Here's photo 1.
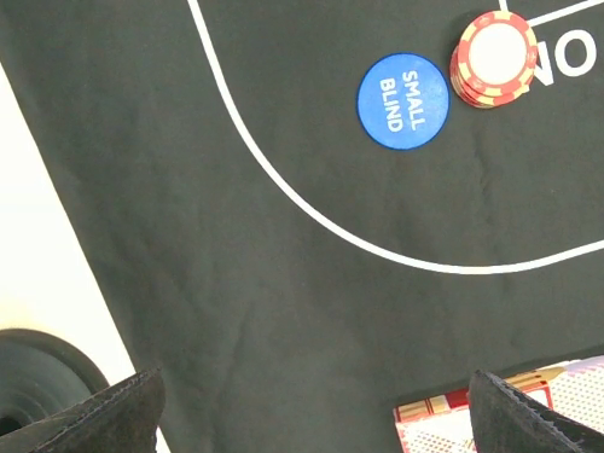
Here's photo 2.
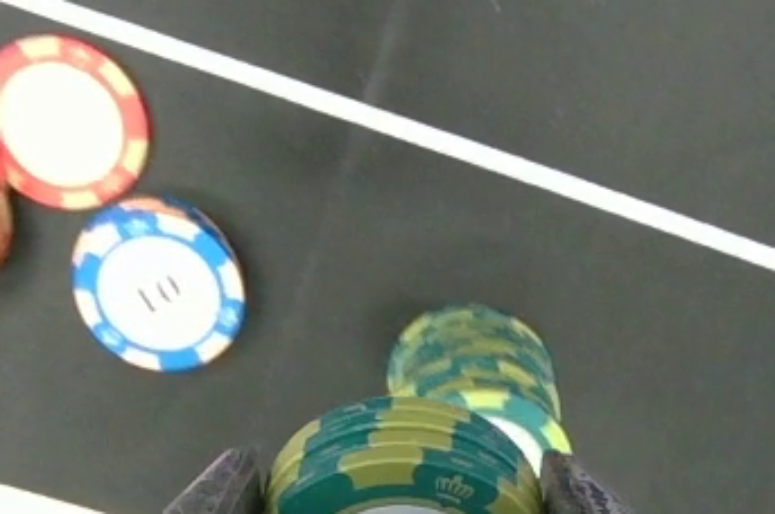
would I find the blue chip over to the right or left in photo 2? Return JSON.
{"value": "left"}

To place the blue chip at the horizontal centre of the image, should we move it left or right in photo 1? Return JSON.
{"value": "left"}

